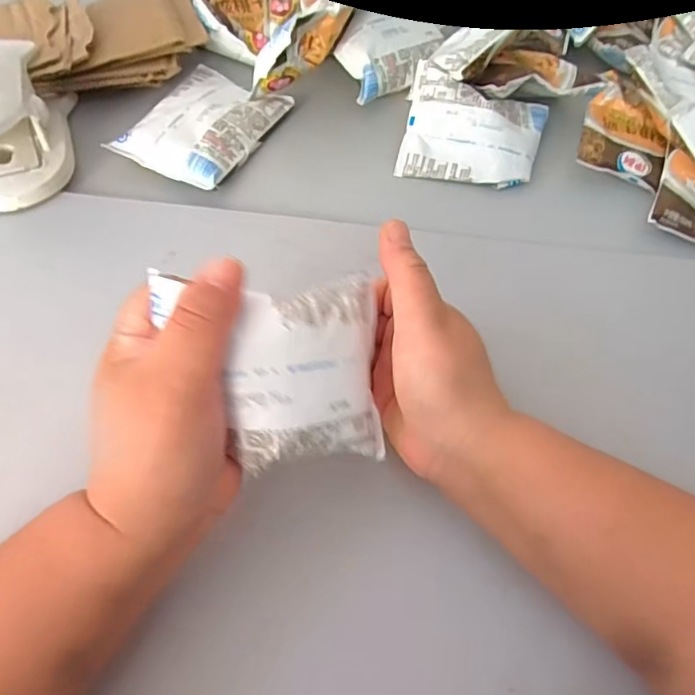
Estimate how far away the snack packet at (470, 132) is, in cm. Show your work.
Edges: (407, 117), (537, 151)
True span: about 11.5 cm
Span in the image = sqrt((537 - 407)^2 + (151 - 117)^2) = 134 px
Focal length: about 550 px
Distance = focal length * true span / span in the image = 550 * 11.5 / 134 = 47.2 cm
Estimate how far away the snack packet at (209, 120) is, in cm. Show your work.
Edges: (102, 145), (294, 100)
True span: about 16.3 cm
Span in the image = sqrt((294 - 102)^2 + (145 - 100)^2) = 197 px
Distance = focal length * true span / span in the image = 550 * 16.3 / 197 = 45.5 cm
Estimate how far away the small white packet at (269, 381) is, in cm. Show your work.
Edges: (149, 317), (375, 317)
True span: about 10.8 cm
Span in the image = 375 - 149 = 226 px
Distance = focal length * true span / span in the image = 550 * 10.8 / 226 = 26.3 cm
